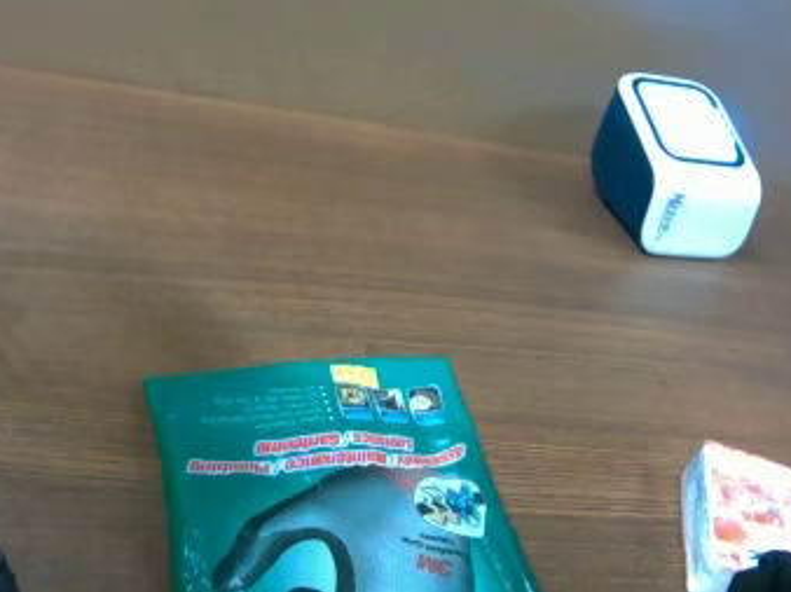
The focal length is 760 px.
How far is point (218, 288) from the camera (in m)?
0.40
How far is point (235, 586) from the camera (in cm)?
24.8
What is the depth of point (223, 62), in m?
0.58
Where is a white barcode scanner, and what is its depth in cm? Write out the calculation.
Position in the image: (675, 169)
Edges: (592, 160), (755, 171)
Size in pixels = √((755 − 592)² + (171 − 160)²) = 163 px
Physical size ≈ 11.5 cm
Depth = focal length × physical size / size in pixels = 760 × 11.5 / 163 = 53.6 cm
